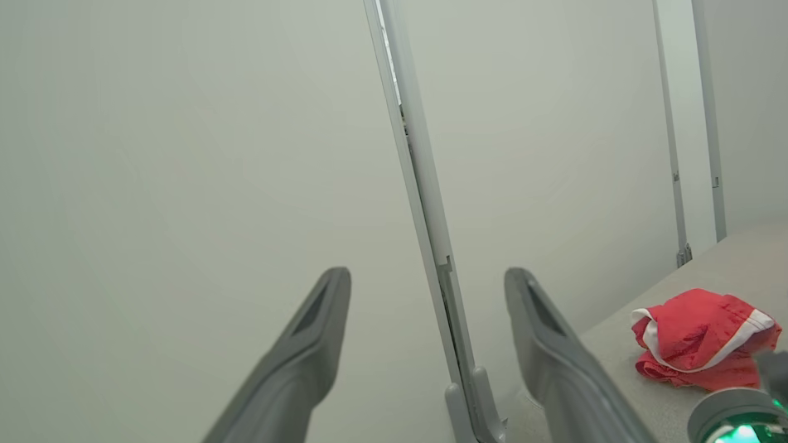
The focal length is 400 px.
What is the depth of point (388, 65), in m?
0.73
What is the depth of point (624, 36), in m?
1.19
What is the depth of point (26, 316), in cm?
44.6
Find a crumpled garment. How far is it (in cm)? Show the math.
Position in the image: (701, 337)
Edges: (698, 387), (711, 292)
Apparent size = √((711 − 698)² + (387 − 292)²) = 96 px
Actual size ≈ 11.1 cm
Distance from the camera = focal length × actual size / apparent size = 400 × 11.1 / 96 = 46.2 cm
